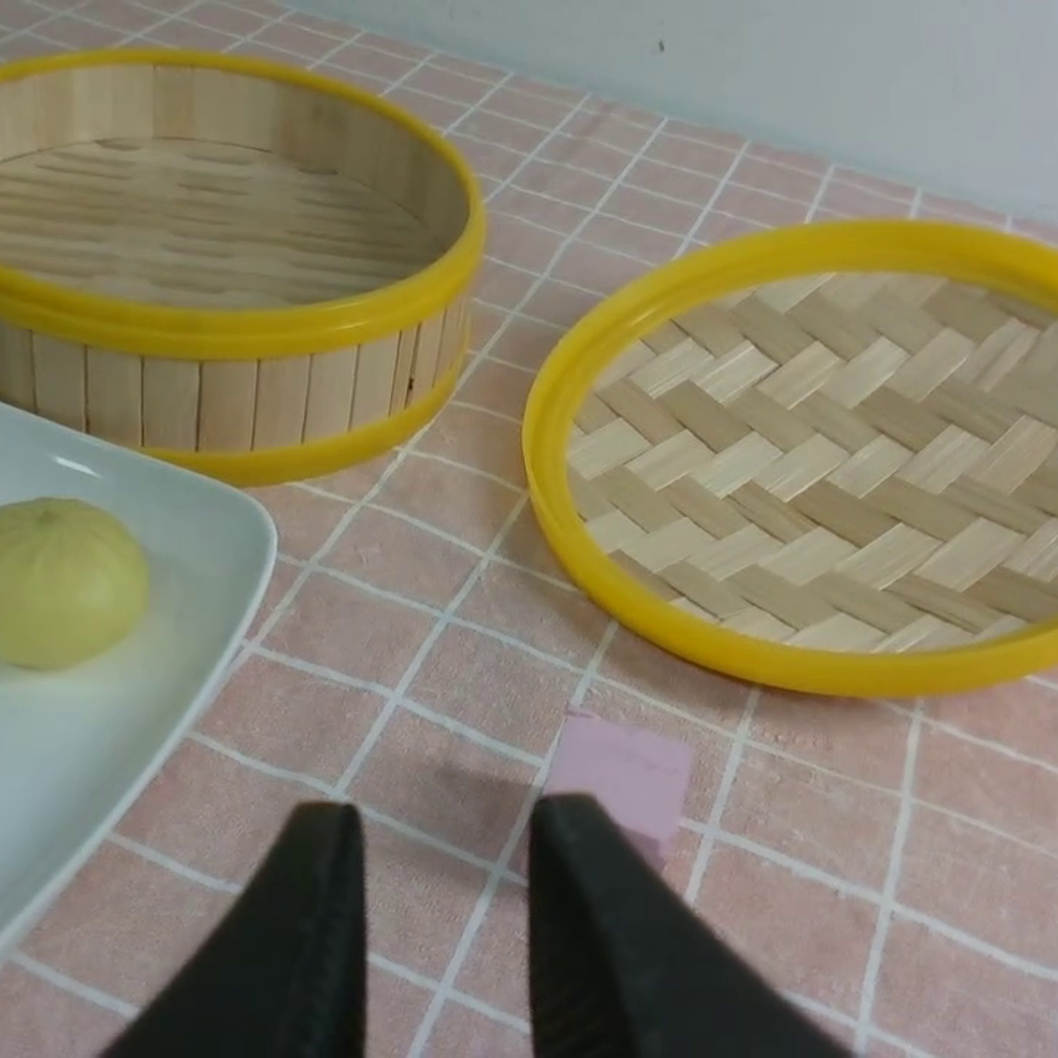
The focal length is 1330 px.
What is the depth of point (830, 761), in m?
0.40
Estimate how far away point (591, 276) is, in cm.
61.0
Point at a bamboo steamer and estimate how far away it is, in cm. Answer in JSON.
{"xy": [188, 225], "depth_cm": 55.2}
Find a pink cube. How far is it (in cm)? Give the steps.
Position in the image: (626, 766)
Endpoints: (550, 767), (680, 809)
Size in the image = √((680 - 550)² + (809 - 767)²) = 137 px
True size ≈ 3.4 cm
Distance from the camera = focal length × true size / size in the image = 1330 × 3.4 / 137 = 33.0 cm
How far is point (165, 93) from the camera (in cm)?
59.1
